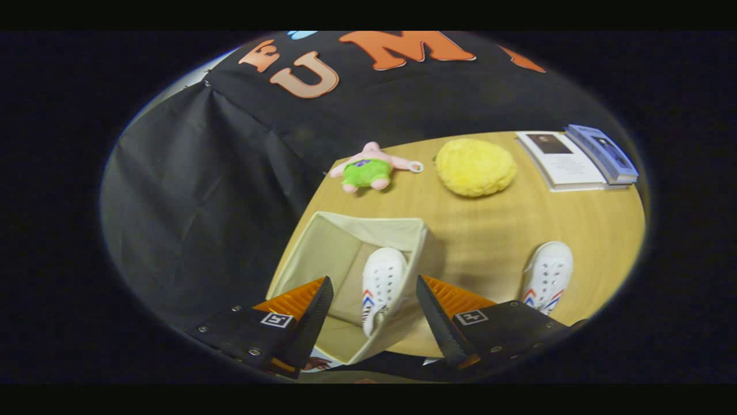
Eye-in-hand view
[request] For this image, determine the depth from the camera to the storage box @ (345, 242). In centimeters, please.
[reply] Approximately 37.4 cm.
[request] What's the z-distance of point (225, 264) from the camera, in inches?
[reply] Around 25.6 in.
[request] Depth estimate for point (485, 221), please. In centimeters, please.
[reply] Around 31.4 cm.
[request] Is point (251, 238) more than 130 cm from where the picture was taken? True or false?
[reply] false
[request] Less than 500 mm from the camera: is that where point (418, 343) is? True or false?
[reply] true
